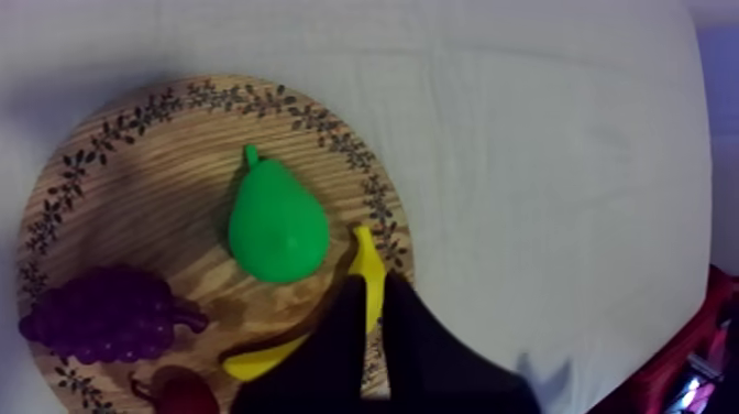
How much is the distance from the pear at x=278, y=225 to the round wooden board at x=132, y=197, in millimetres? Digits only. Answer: 115
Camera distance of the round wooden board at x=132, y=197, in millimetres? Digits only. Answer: 277
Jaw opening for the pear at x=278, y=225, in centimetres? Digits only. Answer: 6.7
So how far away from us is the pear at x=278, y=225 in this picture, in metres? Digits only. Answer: 0.276
